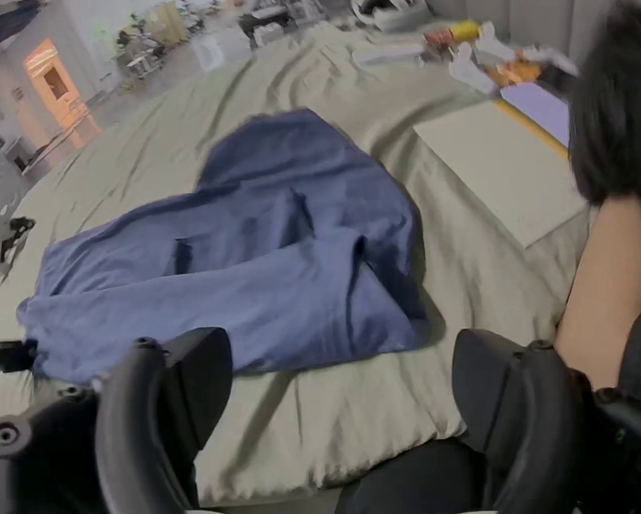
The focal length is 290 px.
From the viewpoint, pixel column 389, row 136 is farther than pixel column 329, row 378 by approximately 126 mm.
Pixel column 521, row 31 has a depth from the camera of 353 mm.
The 3D distance between pixel column 349, row 375 and pixel column 366, row 185 comes to 182 mm.
Between pixel column 349, row 375 and pixel column 323, row 86, the lens is nearest to pixel column 349, row 375.
Ranking pixel column 366, row 185 and pixel column 566, row 269 by depth, the farther comes out as pixel column 366, row 185.
The vector from pixel column 389, row 136 to pixel column 329, row 378 has a length of 288 mm.
Between pixel column 323, row 86 and pixel column 566, row 269, the distance is 487 mm.
